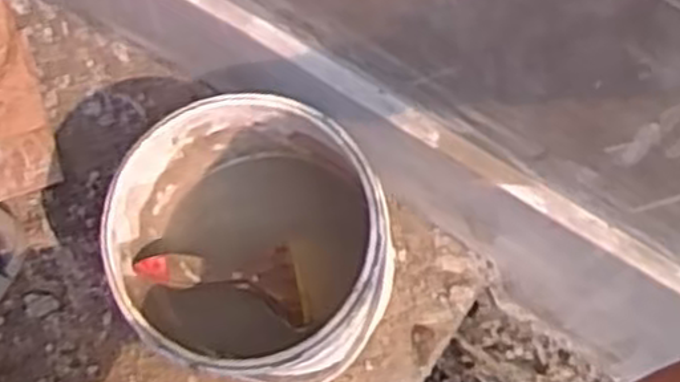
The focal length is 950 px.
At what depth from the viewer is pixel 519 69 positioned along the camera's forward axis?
540 millimetres

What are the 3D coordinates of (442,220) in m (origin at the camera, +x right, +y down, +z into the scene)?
(0.081, 0.023, 0.749)

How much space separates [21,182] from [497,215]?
0.388 meters

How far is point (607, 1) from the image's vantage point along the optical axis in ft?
1.482

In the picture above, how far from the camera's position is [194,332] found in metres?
0.684

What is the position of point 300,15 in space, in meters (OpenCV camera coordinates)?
(-0.026, -0.117, 0.633)

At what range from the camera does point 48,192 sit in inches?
31.19

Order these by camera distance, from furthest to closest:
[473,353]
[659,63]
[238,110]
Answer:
[473,353] > [238,110] > [659,63]

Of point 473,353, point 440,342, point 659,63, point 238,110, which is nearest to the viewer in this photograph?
point 659,63

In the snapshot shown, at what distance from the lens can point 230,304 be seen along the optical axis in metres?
0.696

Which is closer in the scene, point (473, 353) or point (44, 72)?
point (44, 72)

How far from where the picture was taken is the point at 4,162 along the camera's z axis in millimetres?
782

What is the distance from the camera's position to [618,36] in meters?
0.468

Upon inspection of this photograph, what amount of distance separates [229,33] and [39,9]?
22.3cm

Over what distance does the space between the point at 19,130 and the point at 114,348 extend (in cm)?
19.4

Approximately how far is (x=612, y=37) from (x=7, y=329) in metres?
0.535

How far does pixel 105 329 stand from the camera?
77.2cm

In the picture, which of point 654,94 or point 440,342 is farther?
point 440,342

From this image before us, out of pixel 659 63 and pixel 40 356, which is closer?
pixel 659 63

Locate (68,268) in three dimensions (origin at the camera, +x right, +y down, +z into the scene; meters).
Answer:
(-0.224, 0.064, 0.781)

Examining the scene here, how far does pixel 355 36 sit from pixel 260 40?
0.288 feet

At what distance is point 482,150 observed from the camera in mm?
639

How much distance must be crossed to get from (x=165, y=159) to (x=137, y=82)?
0.571 ft
